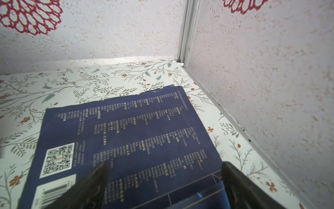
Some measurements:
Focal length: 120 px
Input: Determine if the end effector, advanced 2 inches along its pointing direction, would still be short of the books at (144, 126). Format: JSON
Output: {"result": true}
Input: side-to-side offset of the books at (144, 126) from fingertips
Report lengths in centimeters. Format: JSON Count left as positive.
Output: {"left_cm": 2.9}
